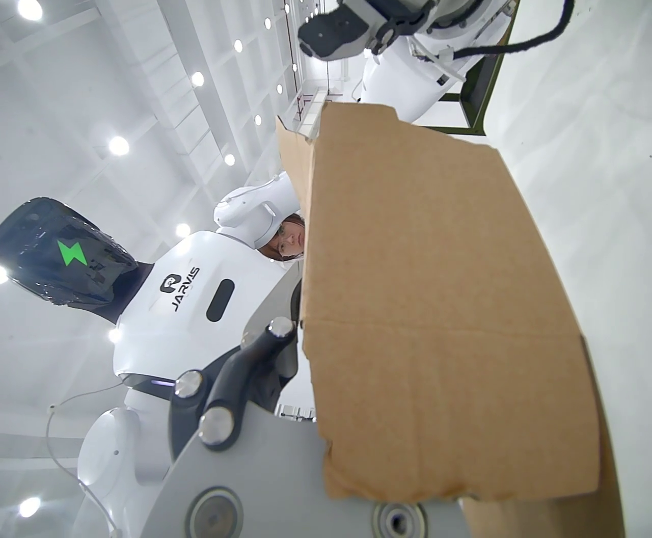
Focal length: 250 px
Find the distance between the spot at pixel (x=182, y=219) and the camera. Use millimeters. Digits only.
4591
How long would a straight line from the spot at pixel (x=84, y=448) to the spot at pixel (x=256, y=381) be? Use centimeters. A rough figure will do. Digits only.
46
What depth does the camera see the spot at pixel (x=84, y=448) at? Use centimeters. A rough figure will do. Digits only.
30
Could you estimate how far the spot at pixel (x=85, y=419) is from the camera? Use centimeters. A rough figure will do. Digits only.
323
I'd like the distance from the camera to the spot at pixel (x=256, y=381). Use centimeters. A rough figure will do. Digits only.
7
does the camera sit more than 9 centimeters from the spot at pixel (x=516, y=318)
no
